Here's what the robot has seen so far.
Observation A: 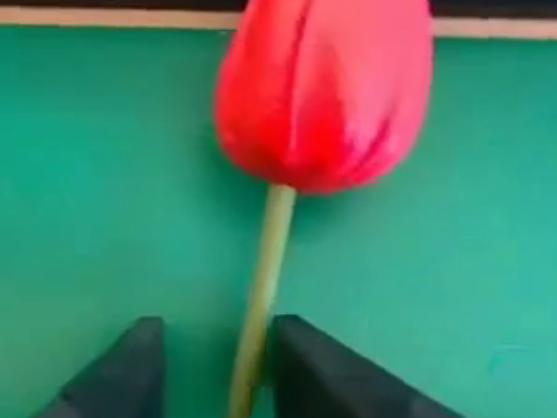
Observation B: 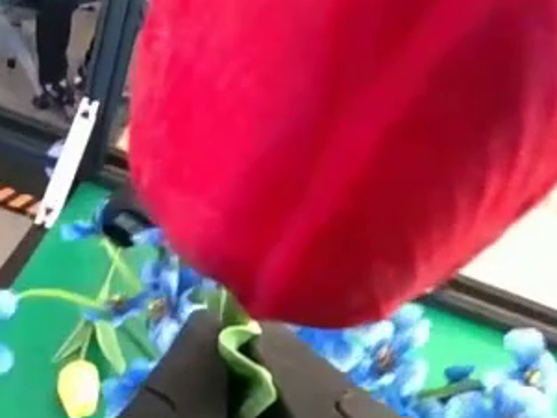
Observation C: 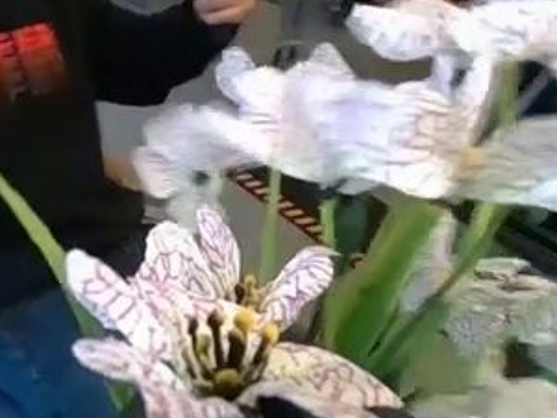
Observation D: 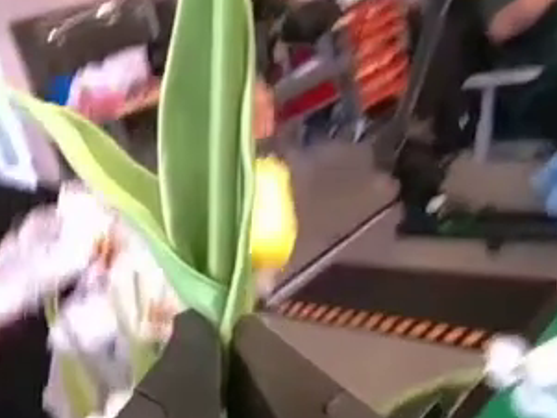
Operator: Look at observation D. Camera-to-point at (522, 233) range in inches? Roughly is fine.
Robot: 35 inches
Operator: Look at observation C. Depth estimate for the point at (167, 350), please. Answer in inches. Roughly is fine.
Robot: 3 inches
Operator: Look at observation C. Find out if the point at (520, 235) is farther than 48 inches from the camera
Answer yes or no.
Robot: no
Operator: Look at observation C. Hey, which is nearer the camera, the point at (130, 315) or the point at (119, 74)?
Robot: the point at (130, 315)
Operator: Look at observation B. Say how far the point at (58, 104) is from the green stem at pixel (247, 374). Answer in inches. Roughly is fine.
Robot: 101 inches
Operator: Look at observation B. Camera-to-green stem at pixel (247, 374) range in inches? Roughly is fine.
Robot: 3 inches
